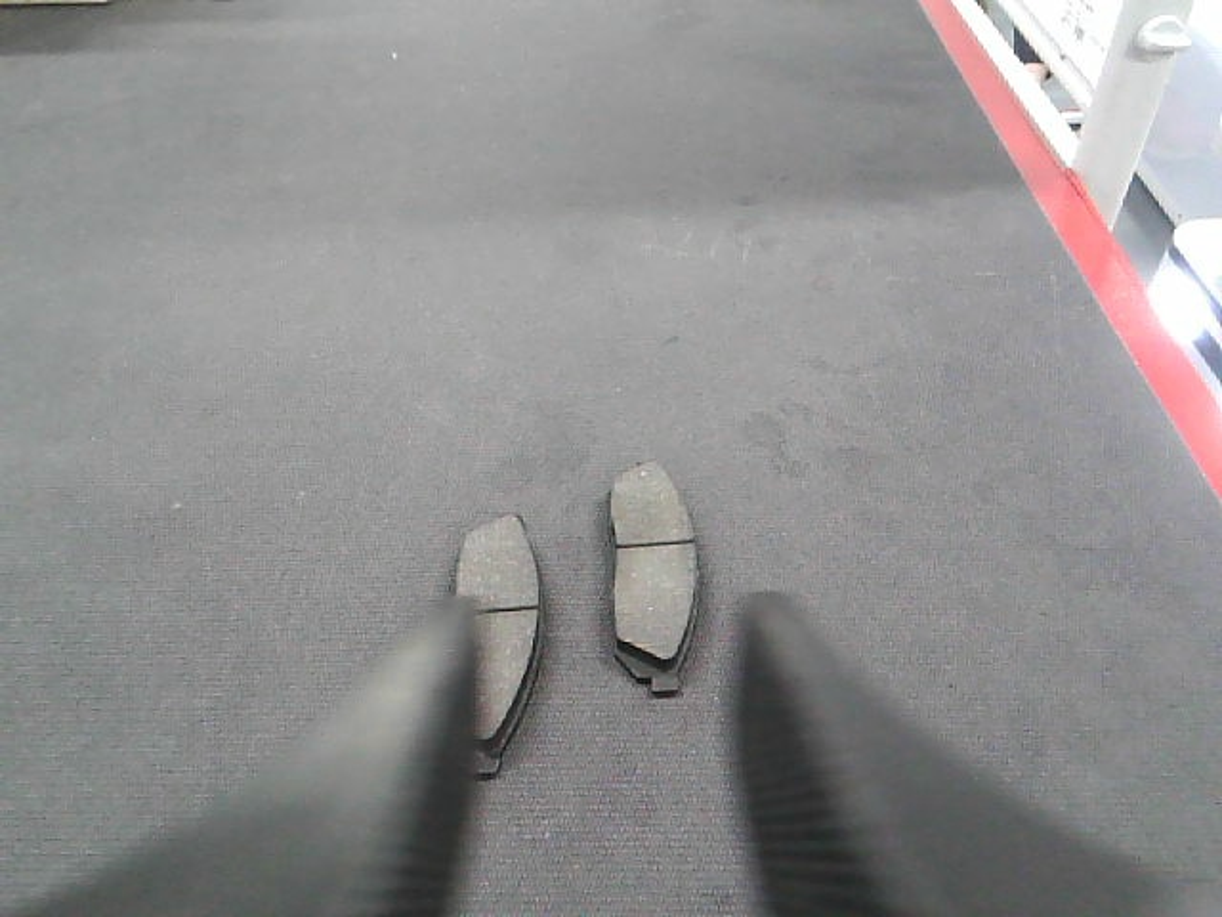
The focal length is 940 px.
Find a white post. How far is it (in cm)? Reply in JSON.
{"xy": [1152, 29], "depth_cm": 55.0}
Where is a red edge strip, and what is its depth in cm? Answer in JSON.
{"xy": [1096, 253], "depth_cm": 55.1}
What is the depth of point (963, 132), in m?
0.660
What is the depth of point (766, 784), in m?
0.105
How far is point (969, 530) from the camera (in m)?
0.404
